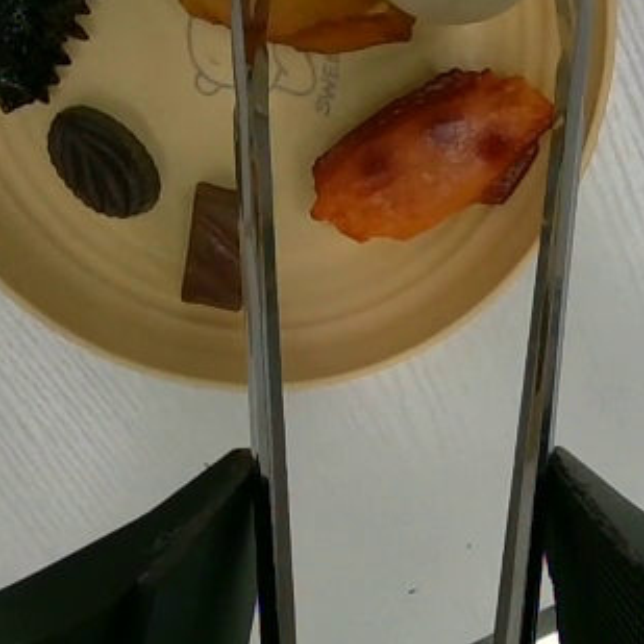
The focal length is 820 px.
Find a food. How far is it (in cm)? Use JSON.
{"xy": [453, 144], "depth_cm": 23.4}
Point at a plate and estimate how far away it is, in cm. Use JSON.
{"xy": [361, 305], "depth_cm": 26.3}
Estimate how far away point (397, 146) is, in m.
0.23
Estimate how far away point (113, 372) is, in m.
0.27
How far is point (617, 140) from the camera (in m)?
0.26
